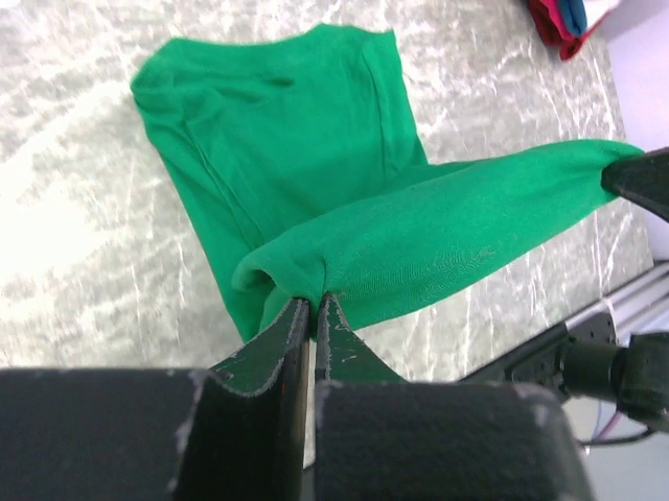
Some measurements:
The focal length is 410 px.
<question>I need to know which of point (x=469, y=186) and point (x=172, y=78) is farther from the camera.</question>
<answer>point (x=172, y=78)</answer>
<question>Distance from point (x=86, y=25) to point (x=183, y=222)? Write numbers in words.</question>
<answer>fifteen centimetres</answer>
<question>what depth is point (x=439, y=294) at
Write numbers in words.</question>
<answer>seventeen centimetres</answer>
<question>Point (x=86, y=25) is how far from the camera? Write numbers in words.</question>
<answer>twenty-seven centimetres</answer>
